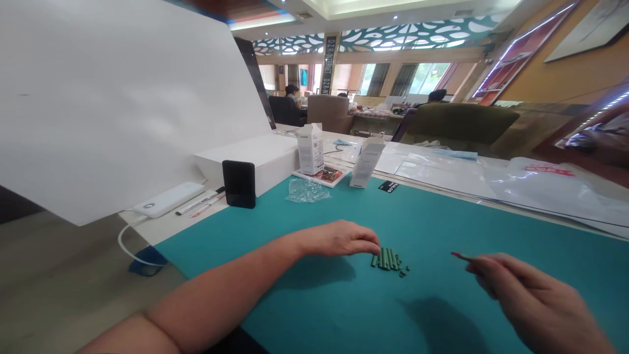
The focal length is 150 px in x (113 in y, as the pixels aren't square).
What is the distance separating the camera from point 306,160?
538 millimetres

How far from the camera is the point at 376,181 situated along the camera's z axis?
592 mm

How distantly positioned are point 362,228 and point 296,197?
0.833ft

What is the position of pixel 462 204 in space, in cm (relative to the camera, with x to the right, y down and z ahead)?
(46.1, 11.0, 47.6)

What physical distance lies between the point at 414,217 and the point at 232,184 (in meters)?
0.51

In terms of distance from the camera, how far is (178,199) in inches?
16.82

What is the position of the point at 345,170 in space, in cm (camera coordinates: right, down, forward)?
(13.4, -3.7, 64.1)

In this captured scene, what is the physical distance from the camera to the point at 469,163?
2.745ft

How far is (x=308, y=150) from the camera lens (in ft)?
1.67

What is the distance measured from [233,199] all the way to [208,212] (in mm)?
76

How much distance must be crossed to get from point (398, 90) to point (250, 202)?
760.2 centimetres

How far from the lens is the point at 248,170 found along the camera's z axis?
38.3 cm

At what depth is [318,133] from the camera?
519 mm

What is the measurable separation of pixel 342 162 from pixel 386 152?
0.36 metres

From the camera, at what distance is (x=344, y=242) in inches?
8.46

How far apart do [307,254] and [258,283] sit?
84mm

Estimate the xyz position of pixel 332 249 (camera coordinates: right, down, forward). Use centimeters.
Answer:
(2.6, 12.9, 20.9)

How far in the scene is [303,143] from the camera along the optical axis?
502 millimetres
